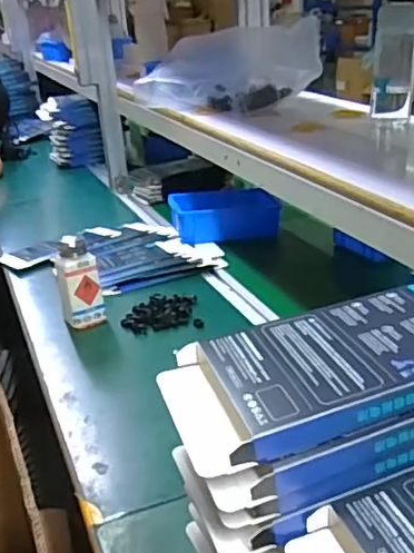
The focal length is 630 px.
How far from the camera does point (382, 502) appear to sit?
1.030 feet

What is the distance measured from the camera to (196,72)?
1161mm

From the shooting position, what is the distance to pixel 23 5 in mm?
2364

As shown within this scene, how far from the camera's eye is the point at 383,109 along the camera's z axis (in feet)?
3.049

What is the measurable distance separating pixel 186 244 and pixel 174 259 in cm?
9.8

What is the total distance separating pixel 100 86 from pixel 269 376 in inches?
47.73

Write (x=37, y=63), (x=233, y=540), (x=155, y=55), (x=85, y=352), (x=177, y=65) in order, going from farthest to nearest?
(x=37, y=63), (x=155, y=55), (x=177, y=65), (x=85, y=352), (x=233, y=540)

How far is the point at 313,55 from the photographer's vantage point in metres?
1.104

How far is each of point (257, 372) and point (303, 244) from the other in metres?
0.833

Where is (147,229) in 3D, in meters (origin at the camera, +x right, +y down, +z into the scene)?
(-0.116, -0.090, 1.230)

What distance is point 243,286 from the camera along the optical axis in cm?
101.8

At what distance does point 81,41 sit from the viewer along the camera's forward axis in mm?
1375

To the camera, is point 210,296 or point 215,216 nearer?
point 210,296

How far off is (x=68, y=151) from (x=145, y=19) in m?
0.481

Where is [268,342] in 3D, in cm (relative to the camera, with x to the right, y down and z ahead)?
(3.6, 3.9, 36.7)

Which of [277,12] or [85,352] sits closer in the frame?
[85,352]

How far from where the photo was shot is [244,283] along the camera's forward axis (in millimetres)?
1046

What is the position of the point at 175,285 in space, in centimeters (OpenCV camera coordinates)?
(-5.1, 1.5, 101.5)

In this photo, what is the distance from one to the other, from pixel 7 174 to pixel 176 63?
76.1cm

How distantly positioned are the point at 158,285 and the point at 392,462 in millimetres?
717

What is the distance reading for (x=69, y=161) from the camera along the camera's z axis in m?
1.726

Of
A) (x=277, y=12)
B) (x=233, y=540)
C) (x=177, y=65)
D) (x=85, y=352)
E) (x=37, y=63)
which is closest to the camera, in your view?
(x=233, y=540)
